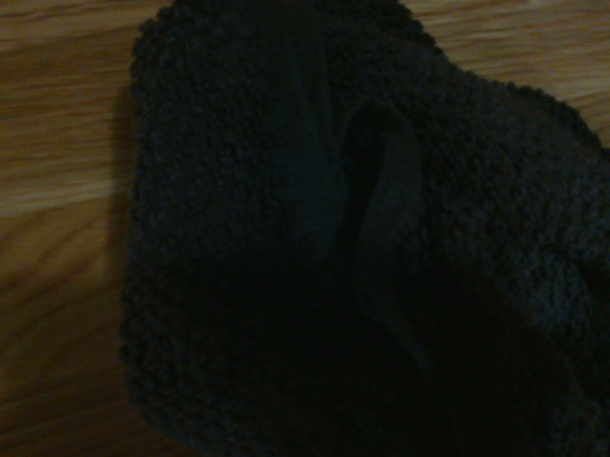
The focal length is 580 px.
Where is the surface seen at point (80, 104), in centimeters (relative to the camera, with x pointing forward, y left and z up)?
(18.6, 7.2, 3.8)

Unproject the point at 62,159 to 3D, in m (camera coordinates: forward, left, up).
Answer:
(0.185, 0.077, 0.020)

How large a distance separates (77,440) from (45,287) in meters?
0.048

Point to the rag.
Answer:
[315,239]

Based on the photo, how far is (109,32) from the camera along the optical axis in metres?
0.189

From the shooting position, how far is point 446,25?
0.195 m

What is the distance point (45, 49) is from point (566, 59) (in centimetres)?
17.1

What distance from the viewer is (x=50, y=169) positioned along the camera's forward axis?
184 millimetres

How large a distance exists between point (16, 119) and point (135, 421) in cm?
10.2

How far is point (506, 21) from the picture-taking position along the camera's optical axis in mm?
196

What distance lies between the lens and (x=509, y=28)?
196mm

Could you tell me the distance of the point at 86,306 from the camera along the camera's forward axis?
7.11 inches

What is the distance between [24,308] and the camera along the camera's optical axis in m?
0.180

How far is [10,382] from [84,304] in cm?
3.2

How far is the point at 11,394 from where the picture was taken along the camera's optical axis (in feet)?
0.582
